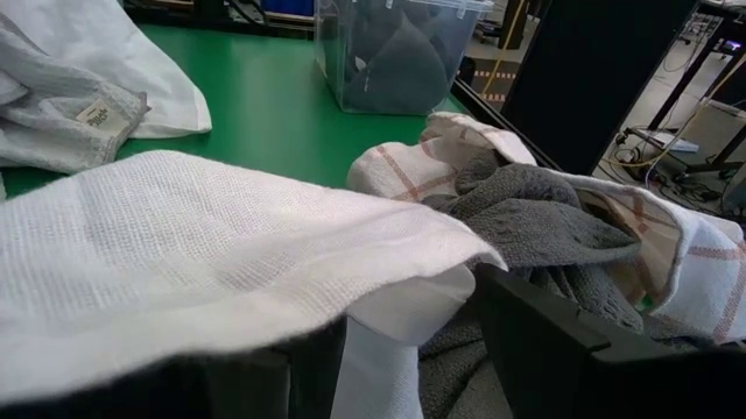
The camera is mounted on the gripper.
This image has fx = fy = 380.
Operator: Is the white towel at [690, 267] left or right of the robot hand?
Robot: right
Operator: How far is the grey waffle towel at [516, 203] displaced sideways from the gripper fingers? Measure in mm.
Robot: right: 64
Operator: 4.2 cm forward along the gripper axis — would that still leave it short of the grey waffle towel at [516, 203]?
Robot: yes
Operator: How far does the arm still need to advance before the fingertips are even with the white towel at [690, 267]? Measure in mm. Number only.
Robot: 95
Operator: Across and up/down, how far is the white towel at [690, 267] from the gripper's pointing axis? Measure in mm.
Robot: right: 172 / down: 50
